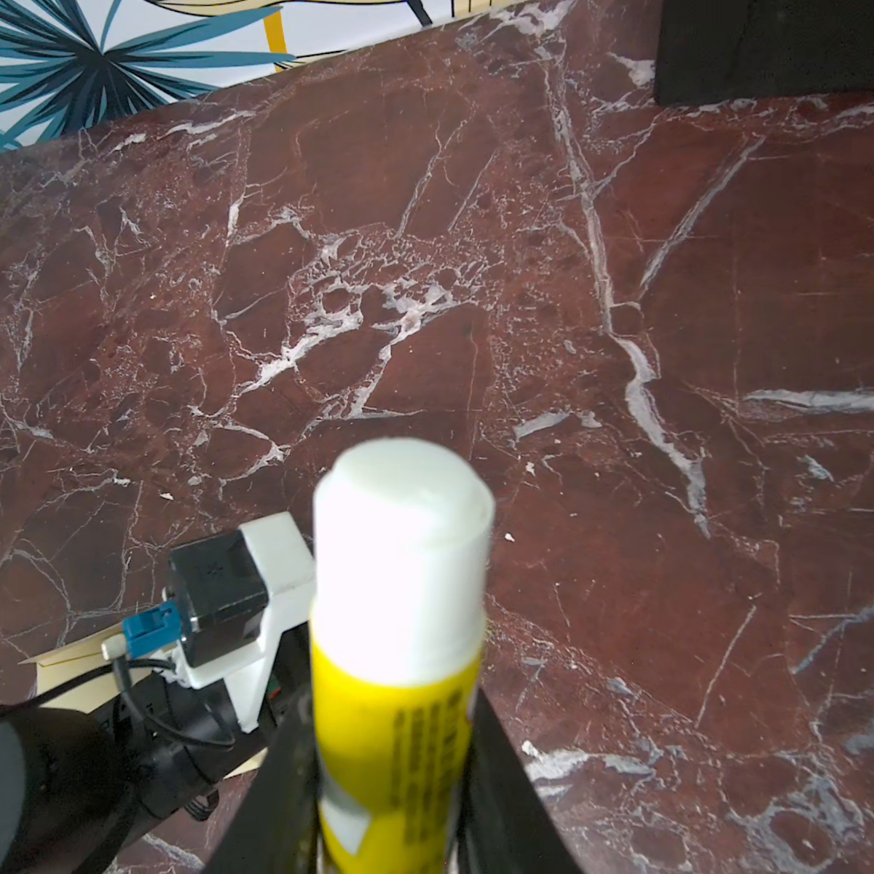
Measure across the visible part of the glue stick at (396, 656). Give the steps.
Real span ~ 2.2 cm
Edge pixels: (311, 654), (479, 659)
Span in the image = sqrt((479 - 311)**2 + (659 - 654)**2) = 168 px
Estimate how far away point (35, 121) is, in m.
0.633
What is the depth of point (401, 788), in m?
0.067
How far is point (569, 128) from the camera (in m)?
0.353
